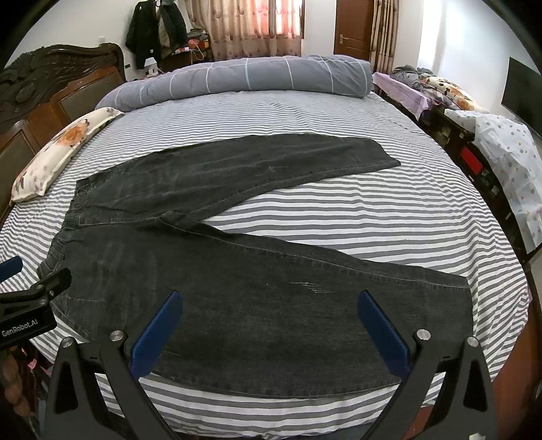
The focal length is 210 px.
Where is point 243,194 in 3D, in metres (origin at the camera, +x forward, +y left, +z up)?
(0.345, 0.044, 0.059)

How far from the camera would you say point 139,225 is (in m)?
0.306

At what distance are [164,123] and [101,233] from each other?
480mm

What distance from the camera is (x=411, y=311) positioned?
0.722 ft

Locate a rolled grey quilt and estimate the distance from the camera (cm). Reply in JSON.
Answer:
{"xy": [244, 81], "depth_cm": 76.8}

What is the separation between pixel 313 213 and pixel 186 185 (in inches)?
9.28

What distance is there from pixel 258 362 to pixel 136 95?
1.208m

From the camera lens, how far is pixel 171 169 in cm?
40.0

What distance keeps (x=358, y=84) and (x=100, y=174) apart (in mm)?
1099

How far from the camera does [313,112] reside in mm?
611

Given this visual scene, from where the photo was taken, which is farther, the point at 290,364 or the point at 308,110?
the point at 308,110

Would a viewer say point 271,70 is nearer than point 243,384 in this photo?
No

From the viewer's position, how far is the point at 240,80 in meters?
0.764

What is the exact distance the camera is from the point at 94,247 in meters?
0.272

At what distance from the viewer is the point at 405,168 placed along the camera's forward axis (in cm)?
42.7

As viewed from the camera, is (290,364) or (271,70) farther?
(271,70)

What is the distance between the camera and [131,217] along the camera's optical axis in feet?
1.037

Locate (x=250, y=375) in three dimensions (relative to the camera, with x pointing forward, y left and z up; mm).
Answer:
(186, 21, -158)
